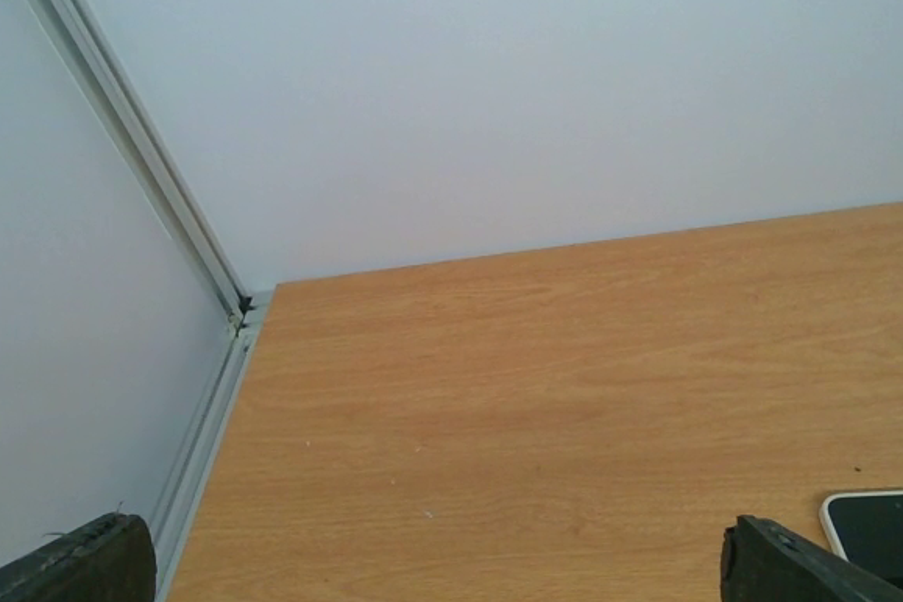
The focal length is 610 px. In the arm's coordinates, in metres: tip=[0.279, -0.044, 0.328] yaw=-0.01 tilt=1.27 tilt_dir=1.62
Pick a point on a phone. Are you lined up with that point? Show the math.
Phone: at (883, 531)
Where the gripper would land if lowered vertically: below the image
Gap right in the image ≈ 0.227 m
Gap up in the image ≈ 0.147 m
Image right, in the arm's axes = (cos(yaw), sin(yaw)) = (cos(-0.01), sin(-0.01)) = (1.000, -0.010)
Image up, in the arm's axes = (-sin(yaw), cos(yaw)) = (0.010, 1.000)
Move = gap right × image right + gap up × image up = 0.227 × (1.000, -0.010) + 0.147 × (0.010, 1.000) = (0.228, 0.145) m
Goal = tip + move = (0.279, -0.044) + (0.228, 0.145) = (0.507, 0.101) m
Distance to move = √(0.228² + 0.145²) = 0.270 m
Lined up (within 0.02 m)? 0.270 ≥ 0.02, so no
